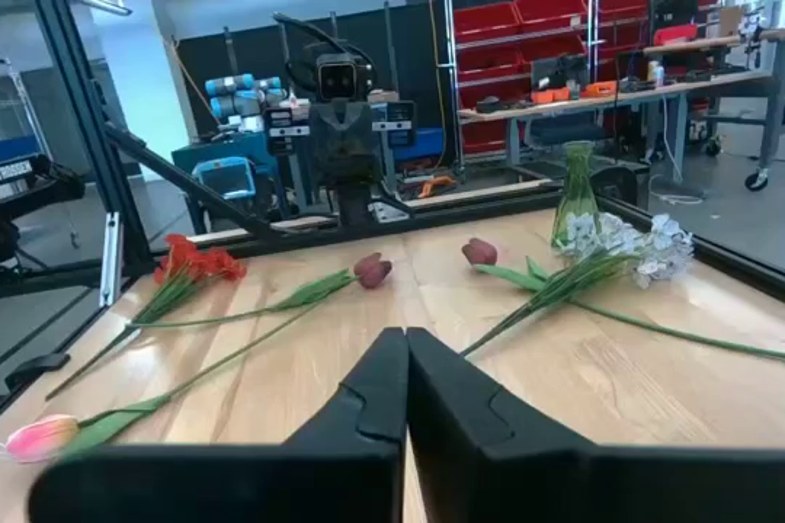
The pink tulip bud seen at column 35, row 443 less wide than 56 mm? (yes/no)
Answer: Yes.
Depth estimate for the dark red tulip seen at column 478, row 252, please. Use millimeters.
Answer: 559 mm.
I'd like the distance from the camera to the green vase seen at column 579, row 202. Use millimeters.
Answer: 573 mm.
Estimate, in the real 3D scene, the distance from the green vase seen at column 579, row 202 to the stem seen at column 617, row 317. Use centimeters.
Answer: 19.2 cm.
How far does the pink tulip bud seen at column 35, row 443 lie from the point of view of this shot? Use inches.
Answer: 13.6 in.
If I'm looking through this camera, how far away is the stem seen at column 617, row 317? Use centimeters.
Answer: 43.0 cm.
